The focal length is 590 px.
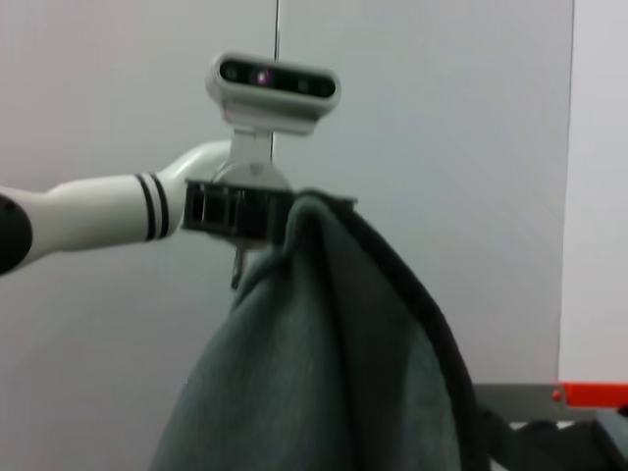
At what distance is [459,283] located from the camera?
807mm

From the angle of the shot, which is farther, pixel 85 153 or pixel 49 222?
pixel 85 153

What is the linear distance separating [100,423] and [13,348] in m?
0.13

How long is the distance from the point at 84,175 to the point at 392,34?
16.71 inches

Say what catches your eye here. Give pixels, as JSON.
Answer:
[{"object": "towel", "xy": [335, 382]}]

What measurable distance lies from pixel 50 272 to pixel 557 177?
2.218 ft

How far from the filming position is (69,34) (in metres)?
0.69

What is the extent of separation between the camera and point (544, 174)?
841 millimetres

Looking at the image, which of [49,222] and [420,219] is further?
[420,219]

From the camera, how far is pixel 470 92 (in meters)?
0.81

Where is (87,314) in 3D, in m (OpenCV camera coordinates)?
(-0.270, 0.090, 0.693)

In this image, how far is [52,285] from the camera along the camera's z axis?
68.6 cm

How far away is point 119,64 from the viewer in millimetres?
706

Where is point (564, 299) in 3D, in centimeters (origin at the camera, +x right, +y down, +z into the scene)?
(34.3, 8.8, 84.2)

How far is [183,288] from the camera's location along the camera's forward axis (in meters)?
0.72

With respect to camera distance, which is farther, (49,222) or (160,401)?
(160,401)

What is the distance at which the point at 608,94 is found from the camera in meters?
0.79

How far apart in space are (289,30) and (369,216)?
255 mm
